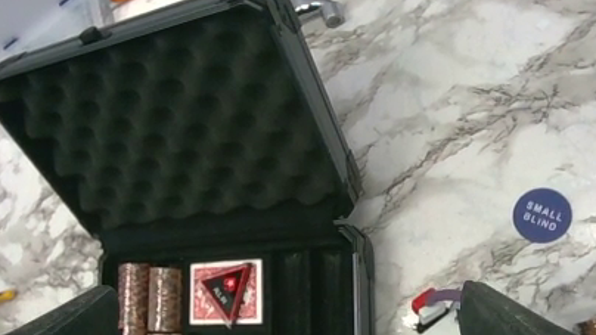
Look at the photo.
* **the blue round token width across:** 47 mm
* **the lid depth from viewpoint:** 510 mm
* **range the blue round token located at (540, 211) to the lid located at (186, 109):** 322 mm
